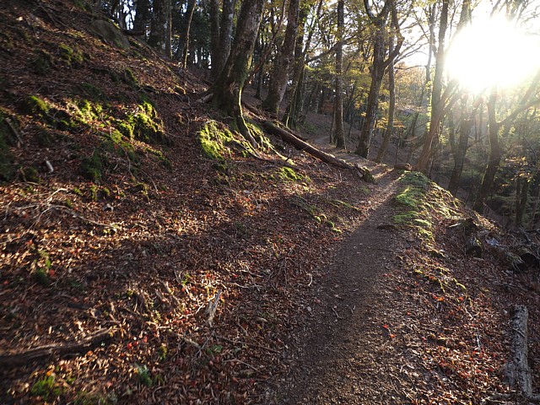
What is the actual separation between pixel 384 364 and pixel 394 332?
0.69 meters

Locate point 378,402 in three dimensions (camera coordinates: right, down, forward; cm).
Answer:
(122, 225, 312)

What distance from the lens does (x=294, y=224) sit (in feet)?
20.6

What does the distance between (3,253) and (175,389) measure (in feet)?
7.11

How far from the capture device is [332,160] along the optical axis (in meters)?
11.6

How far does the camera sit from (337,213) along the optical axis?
7.77 meters

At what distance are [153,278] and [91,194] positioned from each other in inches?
65.0

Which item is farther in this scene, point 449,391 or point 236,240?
point 236,240

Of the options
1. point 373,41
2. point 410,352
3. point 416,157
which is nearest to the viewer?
point 410,352

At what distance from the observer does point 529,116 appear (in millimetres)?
23062

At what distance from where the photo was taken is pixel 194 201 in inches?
207

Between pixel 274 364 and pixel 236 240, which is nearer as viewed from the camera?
pixel 274 364

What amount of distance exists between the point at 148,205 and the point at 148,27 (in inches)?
1095

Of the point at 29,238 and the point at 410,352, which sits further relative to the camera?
the point at 410,352

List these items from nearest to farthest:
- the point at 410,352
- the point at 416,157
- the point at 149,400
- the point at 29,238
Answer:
the point at 149,400
the point at 29,238
the point at 410,352
the point at 416,157

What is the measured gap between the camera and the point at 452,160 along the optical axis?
107 ft

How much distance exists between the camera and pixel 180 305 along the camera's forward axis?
3396 millimetres

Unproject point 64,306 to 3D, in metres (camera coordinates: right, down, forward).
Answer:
(-2.00, 1.01, 2.70)

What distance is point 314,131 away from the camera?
3069 cm

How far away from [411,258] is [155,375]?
5677mm

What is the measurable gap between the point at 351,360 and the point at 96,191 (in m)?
4.26

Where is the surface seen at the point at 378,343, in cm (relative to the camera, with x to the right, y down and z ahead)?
(151, 197, 387)

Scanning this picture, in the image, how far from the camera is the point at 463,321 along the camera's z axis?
4789mm
